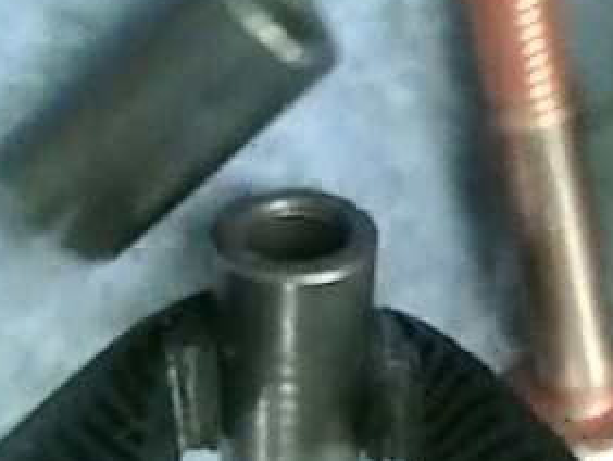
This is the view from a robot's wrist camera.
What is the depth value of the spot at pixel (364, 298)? approximately 4.0 inches
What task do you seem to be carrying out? I seem to be picking up or holding a hollow cylindrical part between my fingers.
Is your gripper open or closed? Closed around a part
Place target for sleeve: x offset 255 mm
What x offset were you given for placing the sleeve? 255 mm
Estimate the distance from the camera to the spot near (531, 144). approximately 3.8 inches
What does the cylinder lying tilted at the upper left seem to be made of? It seems to be made of dull grey metal.
